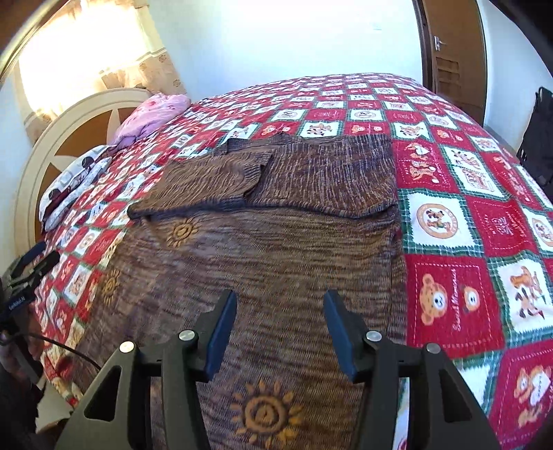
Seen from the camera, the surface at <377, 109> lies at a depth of 41.9 cm.
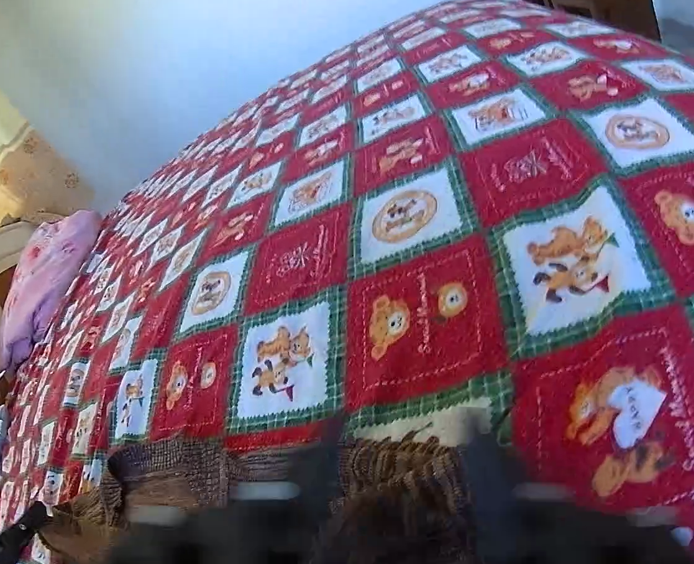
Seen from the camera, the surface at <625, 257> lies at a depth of 15.8 cm.
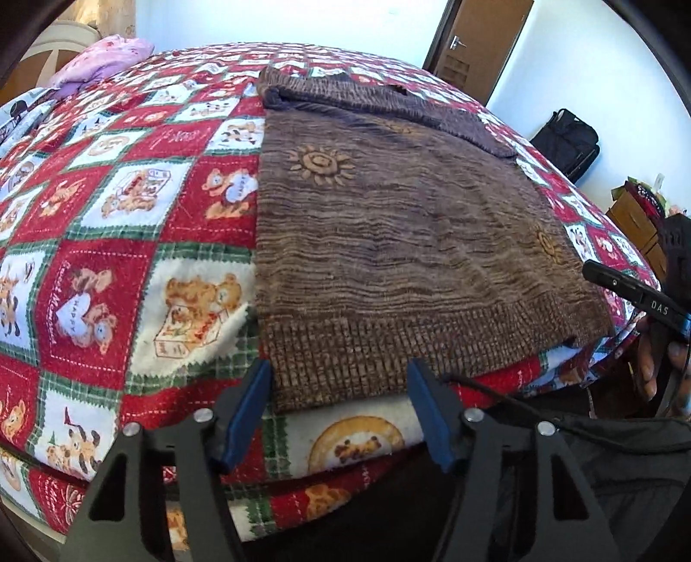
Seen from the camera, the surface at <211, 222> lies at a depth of 15.5 cm.
